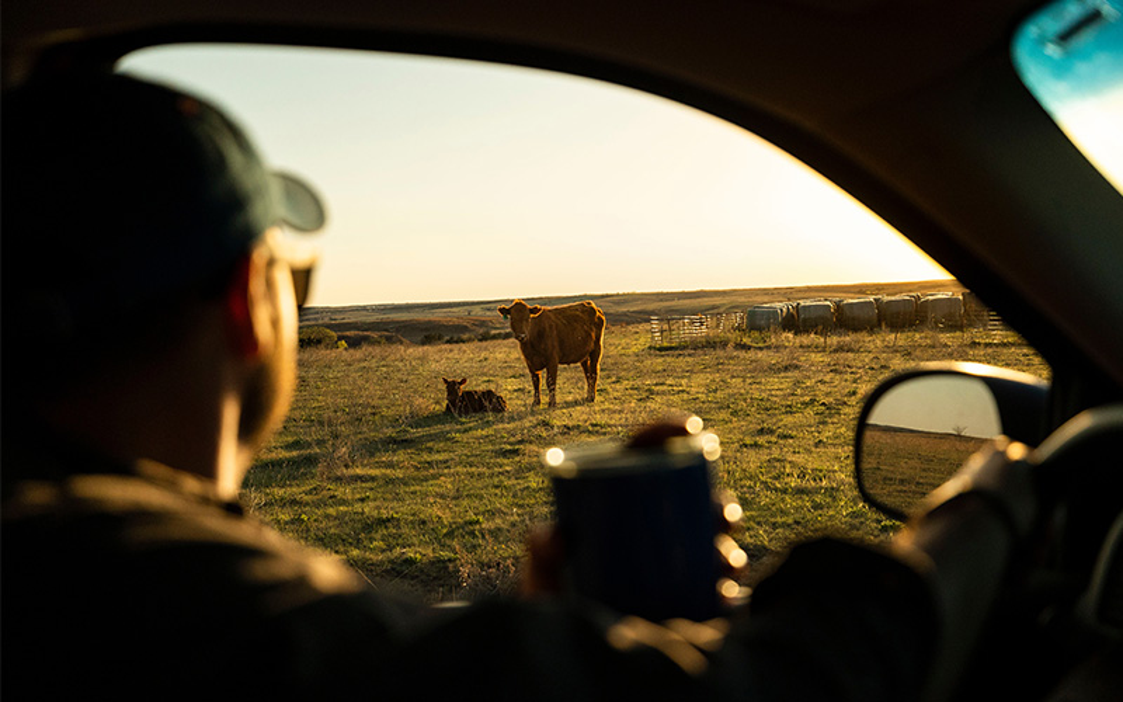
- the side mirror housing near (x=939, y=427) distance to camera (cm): 113.6
